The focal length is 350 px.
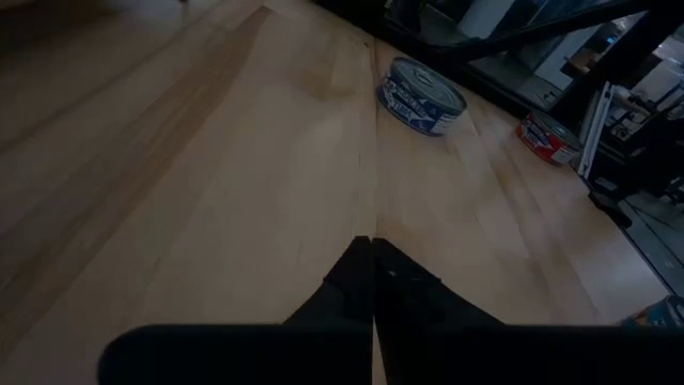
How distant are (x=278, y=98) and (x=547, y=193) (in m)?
0.308

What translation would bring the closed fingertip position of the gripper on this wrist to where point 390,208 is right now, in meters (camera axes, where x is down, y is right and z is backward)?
(-0.011, 0.019, -0.108)

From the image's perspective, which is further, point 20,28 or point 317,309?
point 20,28

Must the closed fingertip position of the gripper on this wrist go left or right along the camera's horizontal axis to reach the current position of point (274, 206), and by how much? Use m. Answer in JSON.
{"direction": "left", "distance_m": 0.045}

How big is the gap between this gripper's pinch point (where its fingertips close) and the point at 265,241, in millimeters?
65

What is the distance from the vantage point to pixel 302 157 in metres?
0.213

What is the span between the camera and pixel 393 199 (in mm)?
227

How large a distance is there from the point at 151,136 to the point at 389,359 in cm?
15.2

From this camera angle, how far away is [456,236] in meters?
0.231

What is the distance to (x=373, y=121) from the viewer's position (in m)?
0.295

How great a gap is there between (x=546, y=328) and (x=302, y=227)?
142 mm

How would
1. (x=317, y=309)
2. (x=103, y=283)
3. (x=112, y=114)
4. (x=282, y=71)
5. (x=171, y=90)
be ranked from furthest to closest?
(x=282, y=71) > (x=171, y=90) > (x=112, y=114) > (x=103, y=283) > (x=317, y=309)

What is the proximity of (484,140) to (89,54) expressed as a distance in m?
0.370

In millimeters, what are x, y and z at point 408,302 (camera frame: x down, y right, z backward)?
(20, 12, -66)

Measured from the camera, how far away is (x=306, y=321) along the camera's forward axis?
2.28 inches

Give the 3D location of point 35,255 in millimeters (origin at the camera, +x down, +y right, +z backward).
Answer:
(19, -99, -109)

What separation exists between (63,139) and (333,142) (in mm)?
148

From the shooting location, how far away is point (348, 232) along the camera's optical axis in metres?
0.185

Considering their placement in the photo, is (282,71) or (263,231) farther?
(282,71)

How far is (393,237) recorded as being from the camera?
199mm

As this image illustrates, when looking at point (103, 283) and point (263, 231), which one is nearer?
point (103, 283)

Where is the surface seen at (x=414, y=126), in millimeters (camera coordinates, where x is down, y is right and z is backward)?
(-64, 64, -320)

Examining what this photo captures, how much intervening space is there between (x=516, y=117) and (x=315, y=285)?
524 mm

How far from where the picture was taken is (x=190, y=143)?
0.578 feet

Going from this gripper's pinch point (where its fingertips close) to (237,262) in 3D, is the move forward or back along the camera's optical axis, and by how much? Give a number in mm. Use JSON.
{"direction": "forward", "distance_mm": 32}

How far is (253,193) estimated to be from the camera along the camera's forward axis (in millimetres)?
173

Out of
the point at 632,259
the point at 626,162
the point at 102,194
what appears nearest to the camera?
the point at 102,194
